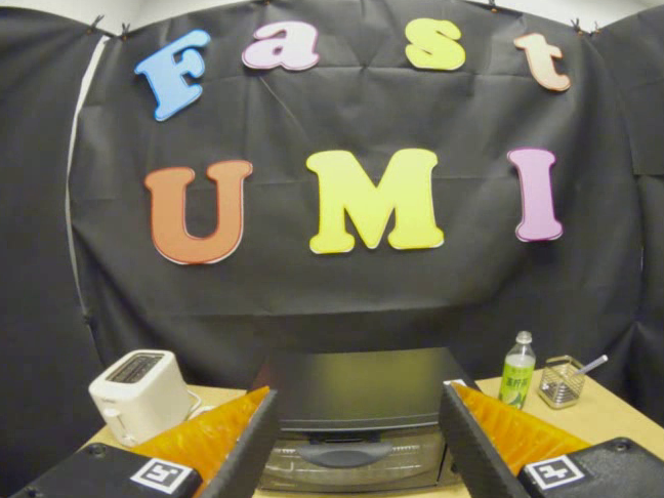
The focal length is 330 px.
Q: I'd like the distance from the camera to the toaster oven at (x=353, y=420). [centimetres] Number only.
A: 33.6
Q: Looking from the camera, how much further away is the green-labelled bottle at (x=517, y=370) than the white toaster at (x=140, y=392) in centimetres? Number only.
A: 6.8
Q: Work out how far the toaster oven at (x=353, y=420) is from the spot at pixel (x=479, y=332). [centimetres] Number only.
A: 60.9
